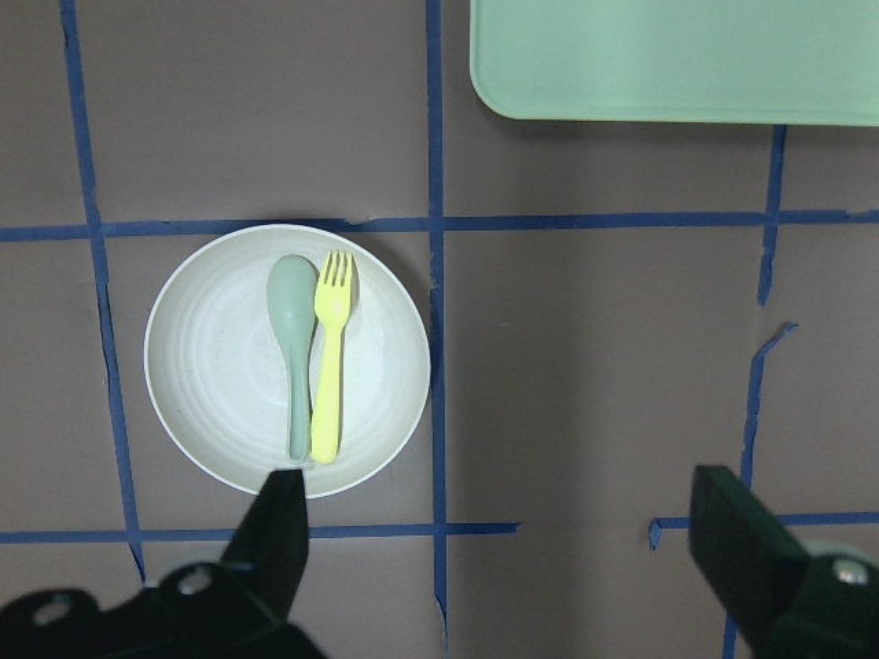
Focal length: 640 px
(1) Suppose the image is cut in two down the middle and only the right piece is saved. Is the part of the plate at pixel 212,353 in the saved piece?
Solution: no
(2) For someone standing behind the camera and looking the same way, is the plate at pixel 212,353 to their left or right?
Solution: left
